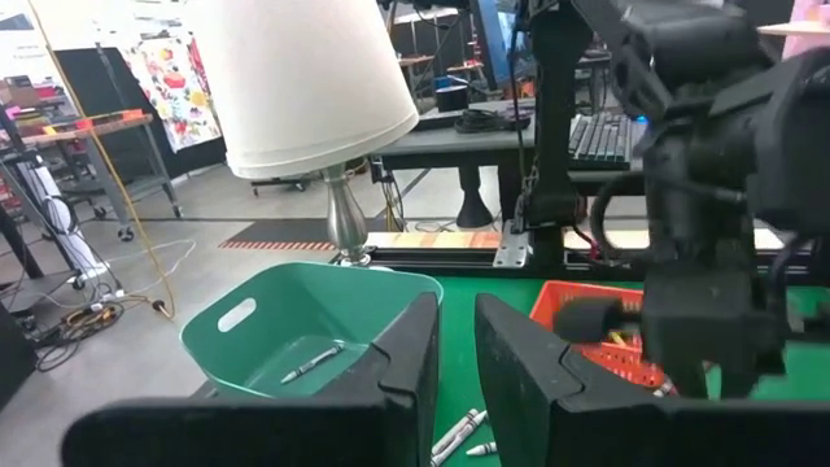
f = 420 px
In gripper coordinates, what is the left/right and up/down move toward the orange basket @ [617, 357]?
Right 0.201 metres, down 0.216 metres

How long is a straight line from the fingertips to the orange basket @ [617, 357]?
About 0.405 metres

